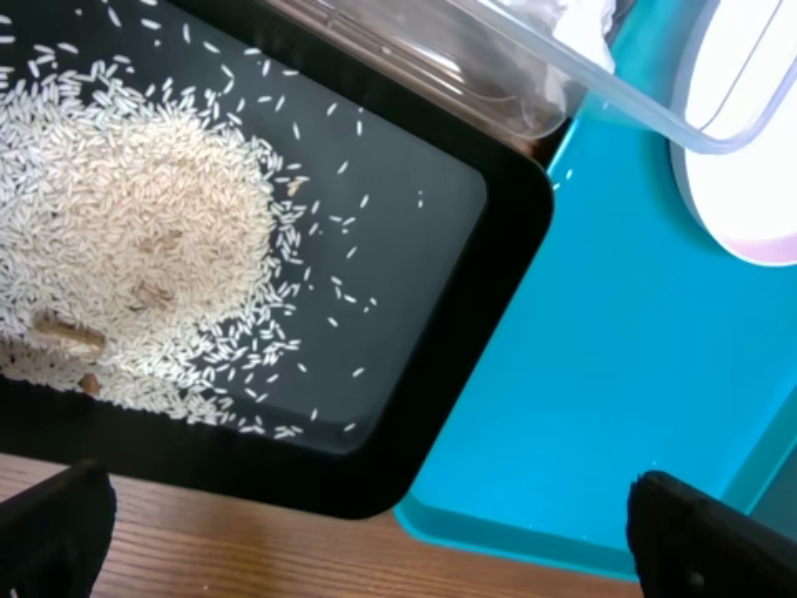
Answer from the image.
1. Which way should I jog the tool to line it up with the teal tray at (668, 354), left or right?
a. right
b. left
a. right
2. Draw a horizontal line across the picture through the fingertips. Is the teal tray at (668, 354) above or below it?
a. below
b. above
b. above
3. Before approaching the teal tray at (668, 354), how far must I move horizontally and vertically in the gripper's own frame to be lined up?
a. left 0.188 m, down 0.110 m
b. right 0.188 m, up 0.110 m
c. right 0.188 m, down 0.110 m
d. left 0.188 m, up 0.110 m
c. right 0.188 m, down 0.110 m
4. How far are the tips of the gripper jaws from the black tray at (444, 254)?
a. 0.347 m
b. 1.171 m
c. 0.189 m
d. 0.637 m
c. 0.189 m
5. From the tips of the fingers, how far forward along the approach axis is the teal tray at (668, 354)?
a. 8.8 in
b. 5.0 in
a. 8.8 in
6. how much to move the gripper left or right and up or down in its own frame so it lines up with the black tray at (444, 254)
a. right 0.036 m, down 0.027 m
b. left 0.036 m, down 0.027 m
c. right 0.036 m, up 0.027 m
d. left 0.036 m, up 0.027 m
a. right 0.036 m, down 0.027 m
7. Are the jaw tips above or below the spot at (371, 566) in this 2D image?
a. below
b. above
b. above
